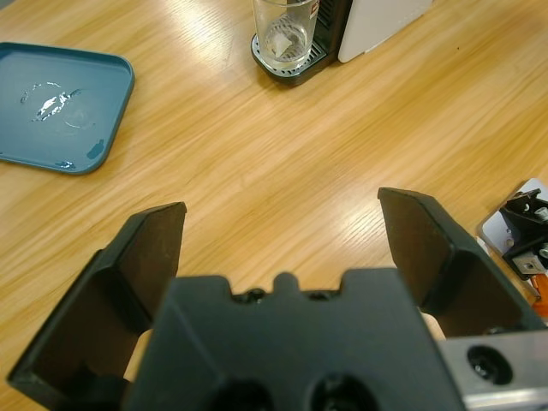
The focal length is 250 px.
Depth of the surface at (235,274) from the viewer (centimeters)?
roughly 29.2 cm

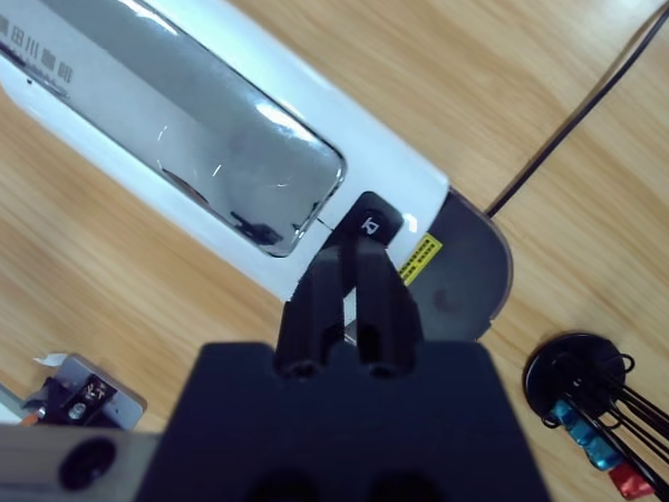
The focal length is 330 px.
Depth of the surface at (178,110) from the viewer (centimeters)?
roughly 13.1 cm

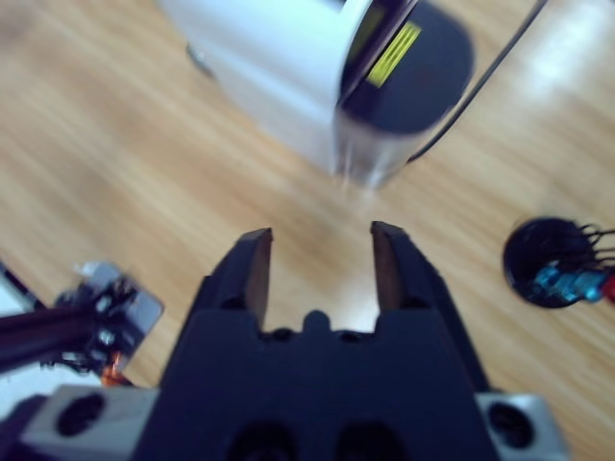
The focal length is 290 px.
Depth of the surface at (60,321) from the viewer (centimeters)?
roughly 29.9 cm

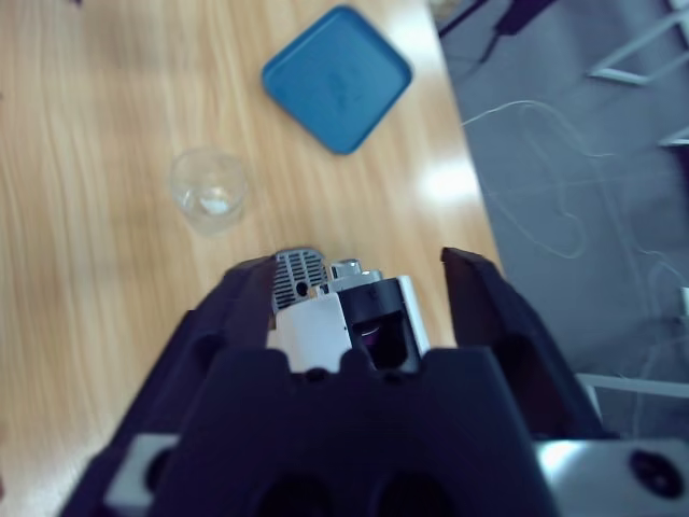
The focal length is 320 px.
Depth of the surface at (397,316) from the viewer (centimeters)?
roughly 23.2 cm

